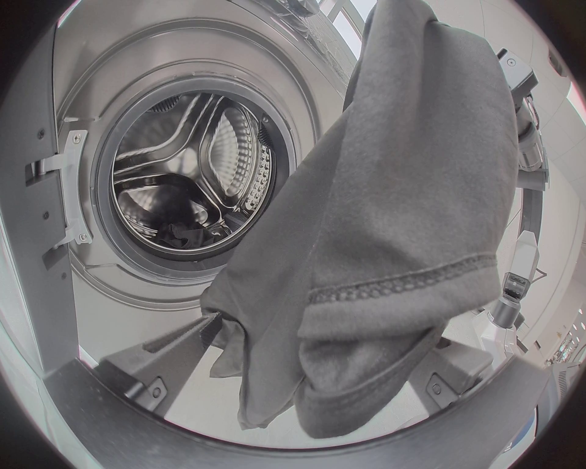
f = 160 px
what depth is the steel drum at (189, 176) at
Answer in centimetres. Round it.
40
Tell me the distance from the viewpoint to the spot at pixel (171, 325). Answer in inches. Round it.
10
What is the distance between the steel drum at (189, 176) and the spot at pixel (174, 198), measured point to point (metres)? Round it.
0.09
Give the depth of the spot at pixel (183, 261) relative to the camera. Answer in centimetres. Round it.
26
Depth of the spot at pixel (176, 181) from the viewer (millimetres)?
379
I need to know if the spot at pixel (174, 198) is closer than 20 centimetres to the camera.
No.
